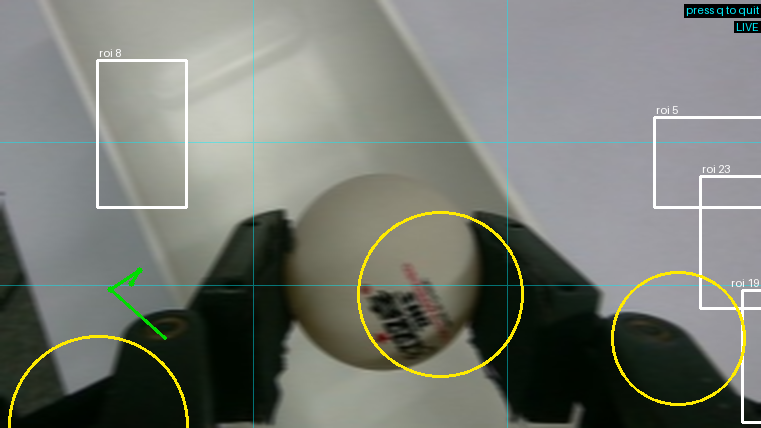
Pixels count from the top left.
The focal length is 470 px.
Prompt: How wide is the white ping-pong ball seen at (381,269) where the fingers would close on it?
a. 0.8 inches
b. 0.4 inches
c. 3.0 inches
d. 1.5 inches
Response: d

